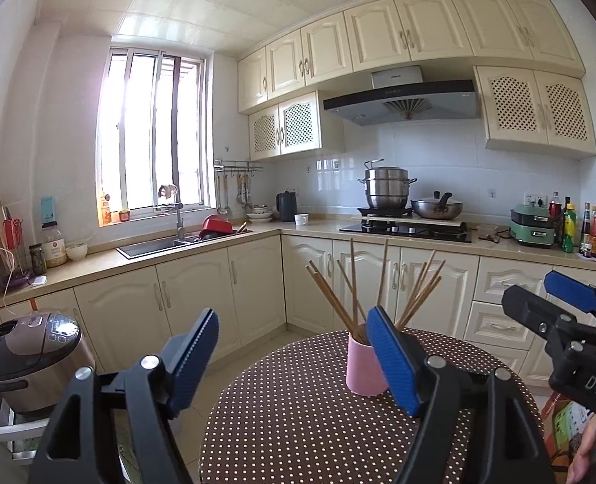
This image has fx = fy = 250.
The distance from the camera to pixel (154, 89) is 145.7 centimetres.
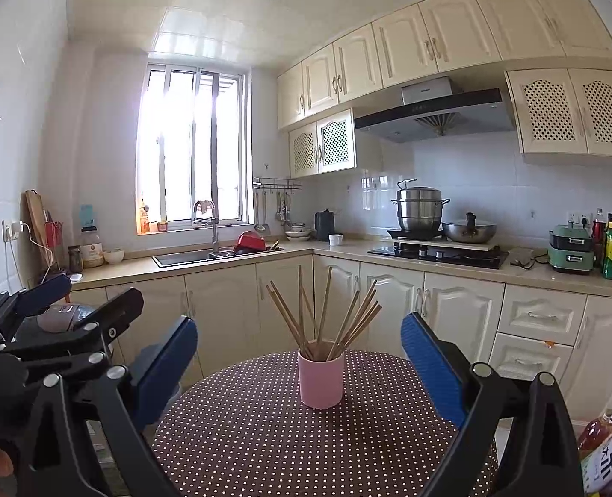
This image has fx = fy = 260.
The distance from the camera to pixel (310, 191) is 247.9 centimetres.
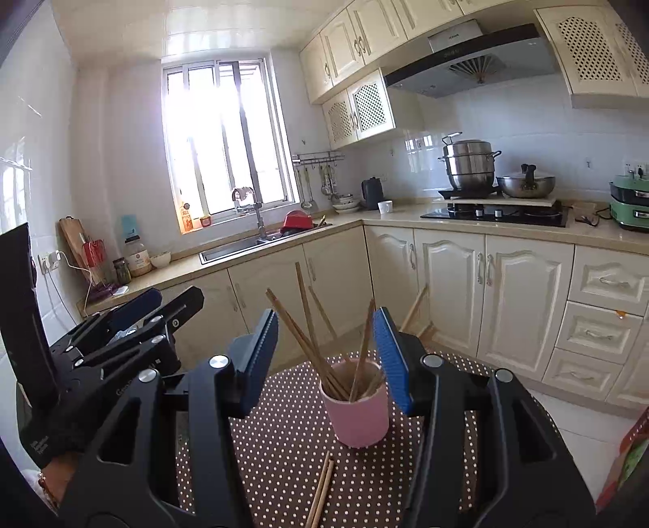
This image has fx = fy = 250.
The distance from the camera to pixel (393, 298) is 150.0 centimetres.
